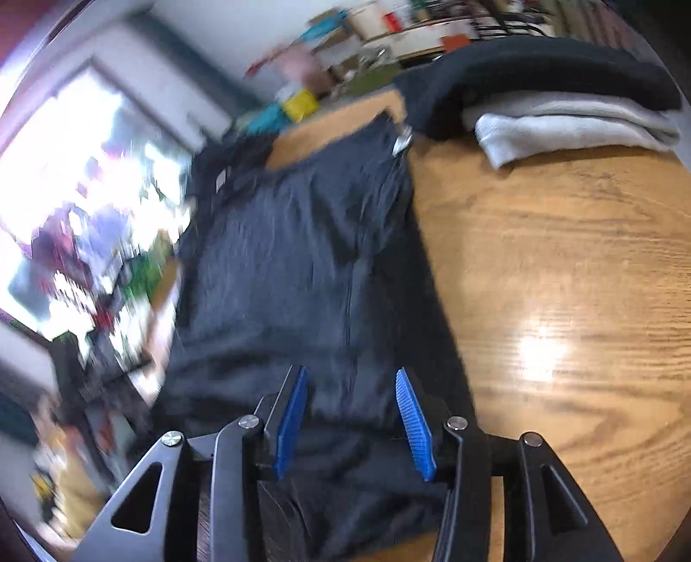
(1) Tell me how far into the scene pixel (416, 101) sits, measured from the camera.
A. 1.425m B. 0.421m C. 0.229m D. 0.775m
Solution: C. 0.229m
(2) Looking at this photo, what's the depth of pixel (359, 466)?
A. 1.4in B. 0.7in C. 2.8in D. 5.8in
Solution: D. 5.8in
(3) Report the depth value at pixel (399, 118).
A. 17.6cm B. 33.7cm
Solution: B. 33.7cm
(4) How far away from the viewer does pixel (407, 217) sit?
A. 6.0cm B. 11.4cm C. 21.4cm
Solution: C. 21.4cm
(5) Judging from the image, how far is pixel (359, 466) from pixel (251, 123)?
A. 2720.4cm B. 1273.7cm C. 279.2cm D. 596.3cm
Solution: C. 279.2cm
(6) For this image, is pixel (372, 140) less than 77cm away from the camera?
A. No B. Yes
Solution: B. Yes
